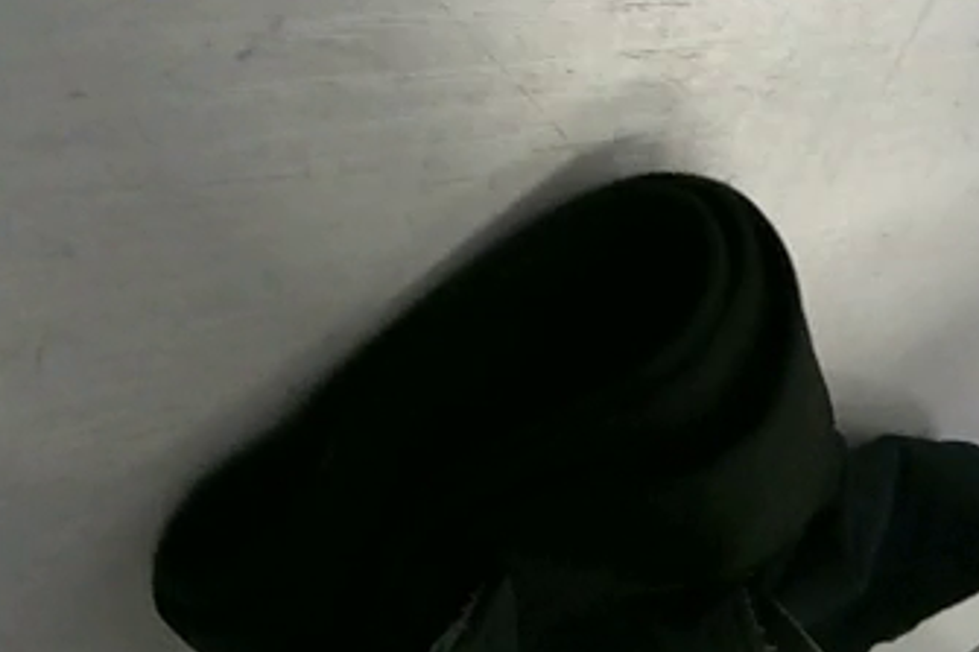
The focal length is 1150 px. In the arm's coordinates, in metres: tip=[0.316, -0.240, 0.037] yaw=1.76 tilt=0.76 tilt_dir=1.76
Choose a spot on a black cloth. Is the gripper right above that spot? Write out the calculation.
Black cloth: at (591, 419)
Spot straight below the gripper: (605, 583)
Gap right in the image ≈ 0.004 m
Gap up in the image ≈ 0.024 m
Image right, in the arm's axes = (cos(yaw), sin(yaw)) = (cos(1.76), sin(1.76)) = (-0.188, 0.982)
Image up, in the arm's axes = (-sin(yaw), cos(yaw)) = (-0.982, -0.188)
Move = gap right × image right + gap up × image up = 0.004 × (-0.188, 0.982) + 0.024 × (-0.982, -0.188) = (-0.024, -0.001) m
Target = tip + move = (0.316, -0.240) + (-0.024, -0.001) = (0.292, -0.241) m
Length of the move = √((-0.024)² + (-0.001)²) = 0.024 m
Lined up (within 0.02 m)? 0.024 ≥ 0.02, so no
